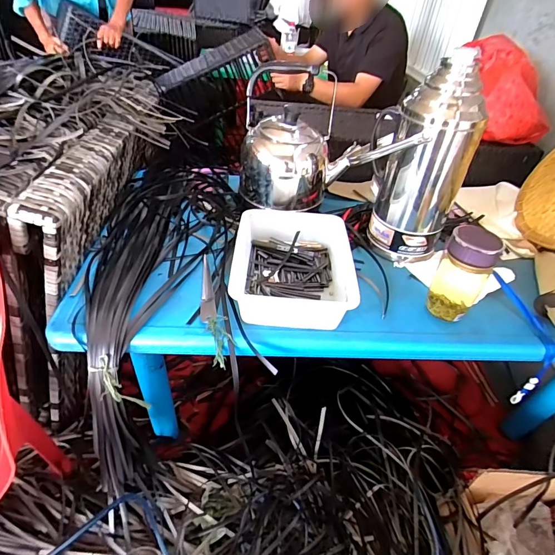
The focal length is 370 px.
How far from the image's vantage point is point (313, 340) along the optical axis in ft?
1.986

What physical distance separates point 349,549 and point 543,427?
26.13 inches

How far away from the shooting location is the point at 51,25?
165.6 cm

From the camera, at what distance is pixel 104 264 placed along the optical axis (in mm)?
680

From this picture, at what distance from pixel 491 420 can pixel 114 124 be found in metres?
1.247

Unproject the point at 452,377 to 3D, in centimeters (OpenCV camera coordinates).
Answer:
(54.5, 31.2, 114.7)

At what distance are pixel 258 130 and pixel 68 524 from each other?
0.913 m

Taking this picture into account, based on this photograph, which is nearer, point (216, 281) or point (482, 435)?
point (216, 281)

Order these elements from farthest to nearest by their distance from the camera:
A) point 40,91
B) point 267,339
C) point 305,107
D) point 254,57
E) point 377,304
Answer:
1. point 254,57
2. point 305,107
3. point 40,91
4. point 377,304
5. point 267,339

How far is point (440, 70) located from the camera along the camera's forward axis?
0.632 metres

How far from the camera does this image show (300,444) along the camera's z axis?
874mm

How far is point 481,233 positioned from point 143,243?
610 millimetres

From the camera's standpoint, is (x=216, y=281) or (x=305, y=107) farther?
(x=305, y=107)

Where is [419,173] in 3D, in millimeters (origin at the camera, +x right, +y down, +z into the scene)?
(272, -200, 708)

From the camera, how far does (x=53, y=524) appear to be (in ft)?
2.432

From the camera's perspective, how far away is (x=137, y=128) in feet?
2.689

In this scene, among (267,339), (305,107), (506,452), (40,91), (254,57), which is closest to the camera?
(267,339)

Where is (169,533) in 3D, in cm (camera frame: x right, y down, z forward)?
(-21.7, 51.5, 74.3)

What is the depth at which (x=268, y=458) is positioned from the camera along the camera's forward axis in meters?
0.881

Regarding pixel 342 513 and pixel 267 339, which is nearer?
pixel 267 339

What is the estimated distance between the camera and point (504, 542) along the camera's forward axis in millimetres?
732

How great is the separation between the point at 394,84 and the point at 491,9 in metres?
0.514

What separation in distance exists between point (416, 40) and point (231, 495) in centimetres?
241.8
